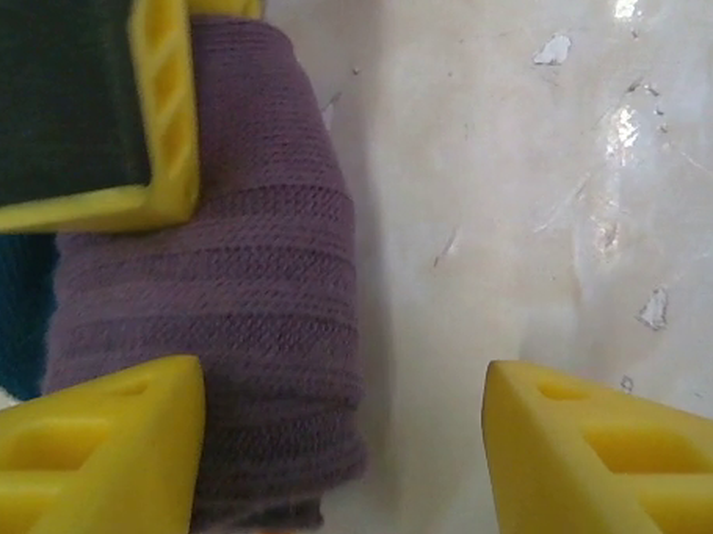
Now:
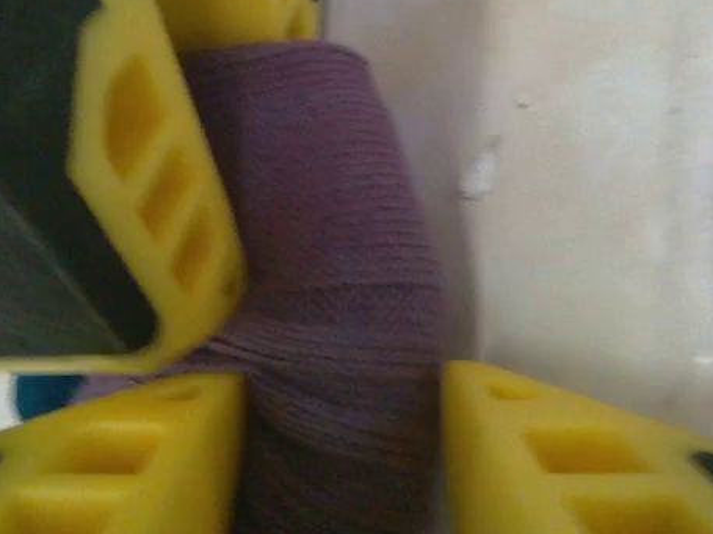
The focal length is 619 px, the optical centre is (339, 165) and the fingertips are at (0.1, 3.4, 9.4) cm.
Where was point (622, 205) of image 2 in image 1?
[417, 133]
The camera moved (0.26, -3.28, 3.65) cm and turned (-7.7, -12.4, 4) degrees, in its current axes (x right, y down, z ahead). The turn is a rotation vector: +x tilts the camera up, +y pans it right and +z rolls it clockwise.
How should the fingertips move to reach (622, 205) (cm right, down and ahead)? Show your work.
Same point in image 1: (417, 133)
Lens distortion: small
With the camera's turn undone = (417, 133) rotated by (7.7, 12.4, -4) degrees = (556, 34)
Disparity in y = 34 - 205 = -171 px
Pixels from centre = 34 - 165 = -131 px
Depth = (focal length × move down - pixels from centre × move ahead) / disparity = (619 × (-3.28) - (-131) × 3.65) / (-171) = (-2030.32 - (-478.15)) / (-171) = -1552.17 / (-171) = 9.1 cm
Right of the camera = (x - centre x) × depth / focal length = (622 - 339) × 9.1 / 619 = 4.2 cm
Down from the camera = (y - centre y) × depth / focal length = (205 - 165) × 9.1 / 619 = 0.6 cm
From the fingertips = (right, down, depth) - fingertips = (4.2, 0.6, 9.1) - (0.1, 3.4, 9.4) = (4.1, -2.8, -0.3) cm
Is that point where the fingertips would close? no
